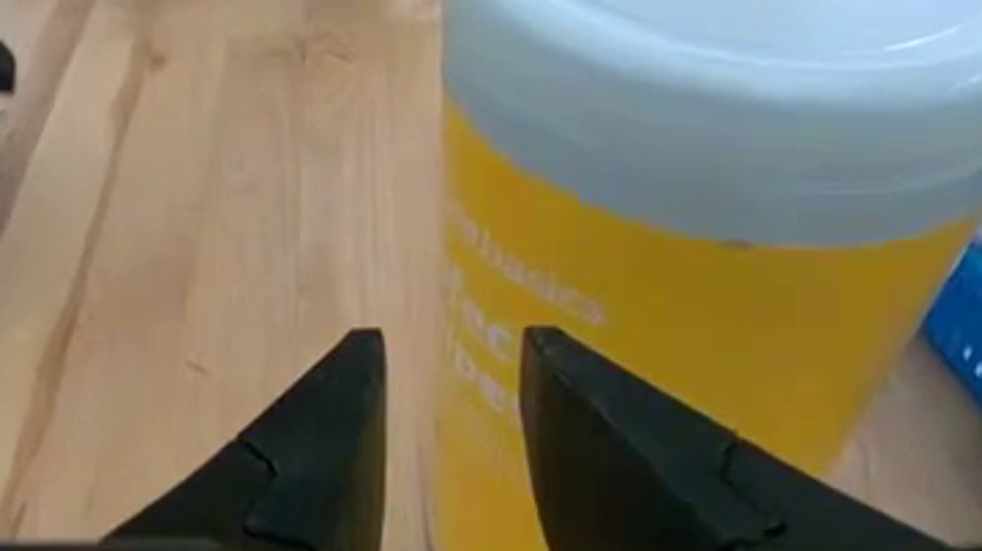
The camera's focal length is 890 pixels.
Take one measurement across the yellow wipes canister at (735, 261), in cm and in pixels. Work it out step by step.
Real size ≈ 9.8 cm
Endpoints: (445, 84), (894, 359)
Size in the image = √((894 − 445)² + (359 − 84)²) = 527 px
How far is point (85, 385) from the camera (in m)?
0.348
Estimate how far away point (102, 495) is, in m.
0.313
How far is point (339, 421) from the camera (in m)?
0.077
